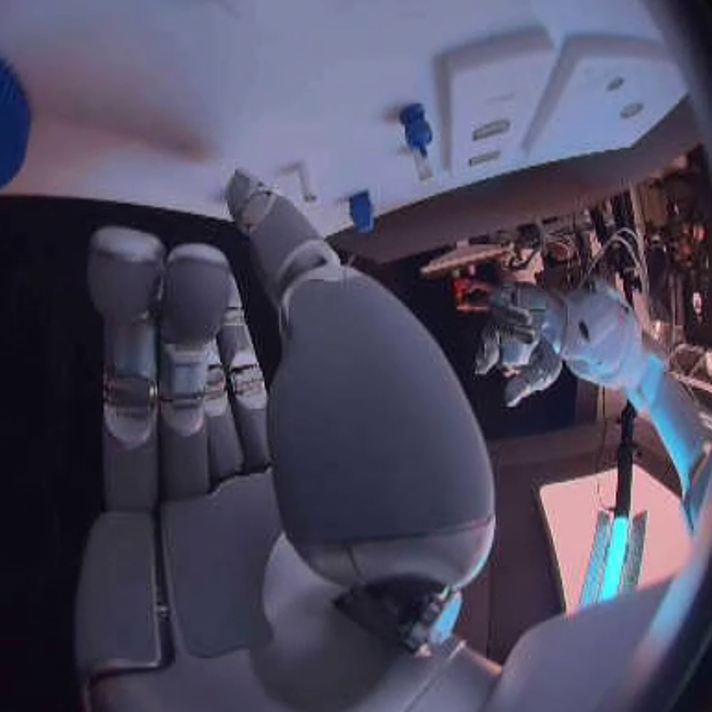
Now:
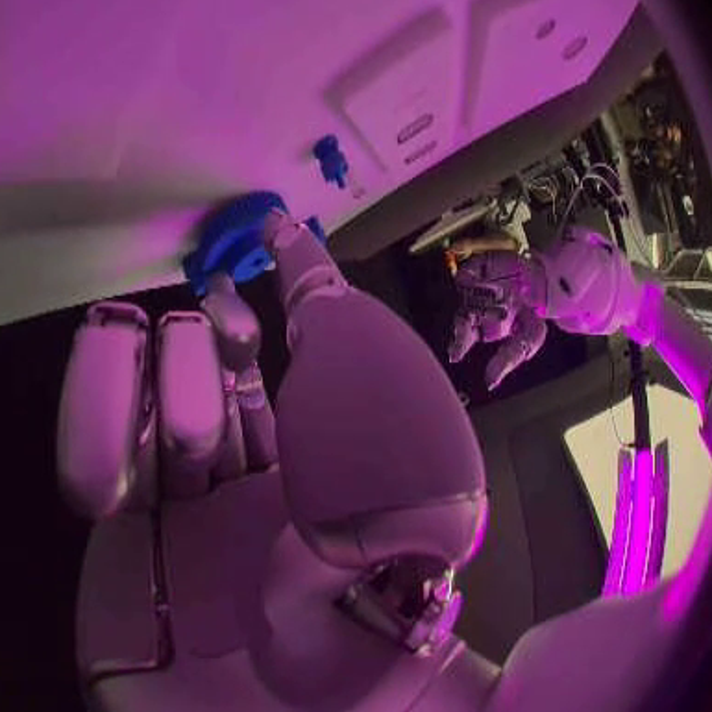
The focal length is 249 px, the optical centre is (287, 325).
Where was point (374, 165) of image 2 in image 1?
[439, 156]
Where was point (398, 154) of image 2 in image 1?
[467, 151]
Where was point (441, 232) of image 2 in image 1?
[455, 260]
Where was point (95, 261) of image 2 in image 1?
[146, 146]
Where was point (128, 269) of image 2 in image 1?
[176, 174]
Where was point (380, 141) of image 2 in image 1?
[460, 129]
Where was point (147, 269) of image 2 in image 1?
[194, 183]
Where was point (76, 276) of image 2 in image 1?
[119, 158]
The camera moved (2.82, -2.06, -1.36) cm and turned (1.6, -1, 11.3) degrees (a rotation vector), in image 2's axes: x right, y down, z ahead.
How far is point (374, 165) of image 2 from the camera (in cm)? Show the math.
Same point in image 1: (439, 156)
Lens distortion: too large to triangulate
Depth: about 15.5 cm
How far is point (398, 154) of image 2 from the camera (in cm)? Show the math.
Same point in image 1: (467, 151)
Lens distortion: too large to triangulate
Depth: about 13.5 cm
